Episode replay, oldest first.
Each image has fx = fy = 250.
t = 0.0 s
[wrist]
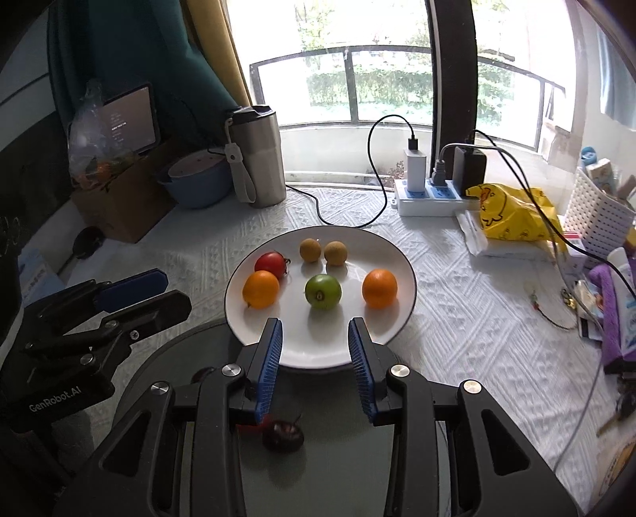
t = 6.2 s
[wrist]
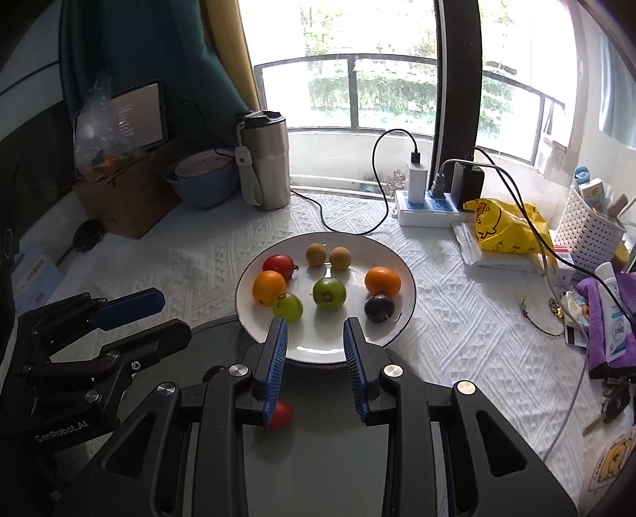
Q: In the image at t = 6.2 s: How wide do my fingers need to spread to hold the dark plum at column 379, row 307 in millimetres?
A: 28 millimetres
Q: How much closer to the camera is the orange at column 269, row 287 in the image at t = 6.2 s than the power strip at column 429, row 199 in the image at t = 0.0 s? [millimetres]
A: 71 millimetres
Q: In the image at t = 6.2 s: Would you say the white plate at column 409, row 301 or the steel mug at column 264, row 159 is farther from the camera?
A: the steel mug
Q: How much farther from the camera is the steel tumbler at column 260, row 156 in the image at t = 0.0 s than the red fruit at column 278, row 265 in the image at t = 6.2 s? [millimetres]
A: 73 millimetres
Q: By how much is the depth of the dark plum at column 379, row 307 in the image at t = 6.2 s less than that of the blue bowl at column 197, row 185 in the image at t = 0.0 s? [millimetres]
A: 161 millimetres
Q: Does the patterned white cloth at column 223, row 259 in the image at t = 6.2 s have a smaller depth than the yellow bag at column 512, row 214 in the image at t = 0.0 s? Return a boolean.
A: false
